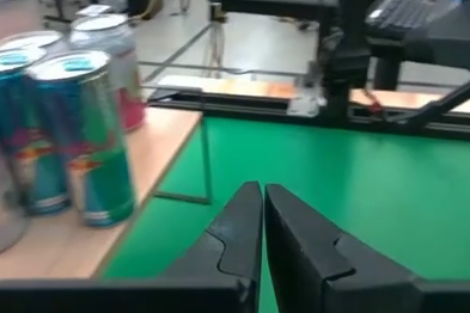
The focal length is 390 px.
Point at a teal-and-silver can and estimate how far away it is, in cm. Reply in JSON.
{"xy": [71, 78], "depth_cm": 25.2}
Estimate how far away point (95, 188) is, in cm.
29.5
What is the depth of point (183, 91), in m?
0.838
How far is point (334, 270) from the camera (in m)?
0.060
